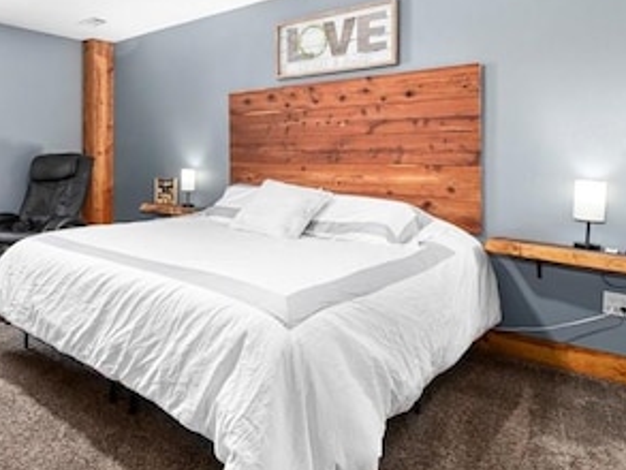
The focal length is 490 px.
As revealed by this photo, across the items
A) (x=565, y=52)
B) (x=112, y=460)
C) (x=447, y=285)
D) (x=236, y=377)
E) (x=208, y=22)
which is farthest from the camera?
(x=208, y=22)

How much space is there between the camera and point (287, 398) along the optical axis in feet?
4.99

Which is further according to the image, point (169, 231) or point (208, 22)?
point (208, 22)

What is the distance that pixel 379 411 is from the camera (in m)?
1.82

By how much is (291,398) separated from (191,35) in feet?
12.6

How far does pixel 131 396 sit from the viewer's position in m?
2.32

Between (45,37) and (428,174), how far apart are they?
13.1 feet

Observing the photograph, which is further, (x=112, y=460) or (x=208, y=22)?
(x=208, y=22)

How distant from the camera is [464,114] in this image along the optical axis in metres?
3.24

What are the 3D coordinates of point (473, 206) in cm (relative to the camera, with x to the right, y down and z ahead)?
(91, -22, 330)

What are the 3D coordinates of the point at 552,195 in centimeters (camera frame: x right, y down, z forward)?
(127, -27, 314)

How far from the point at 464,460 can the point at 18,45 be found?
15.8ft

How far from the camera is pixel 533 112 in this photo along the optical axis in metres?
3.10

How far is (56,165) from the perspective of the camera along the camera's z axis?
4062 millimetres

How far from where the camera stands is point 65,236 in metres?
2.54

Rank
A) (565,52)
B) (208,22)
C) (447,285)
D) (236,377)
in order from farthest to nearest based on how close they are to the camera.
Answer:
(208,22), (565,52), (447,285), (236,377)

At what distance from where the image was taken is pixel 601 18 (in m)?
2.88

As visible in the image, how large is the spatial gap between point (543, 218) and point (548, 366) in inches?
32.0

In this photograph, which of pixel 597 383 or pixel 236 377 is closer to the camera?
pixel 236 377

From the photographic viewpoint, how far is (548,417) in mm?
2648

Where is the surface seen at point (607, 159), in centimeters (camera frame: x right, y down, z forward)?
(148, -45, 298)

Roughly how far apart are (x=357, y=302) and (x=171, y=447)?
94cm

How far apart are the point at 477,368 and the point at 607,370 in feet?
2.00
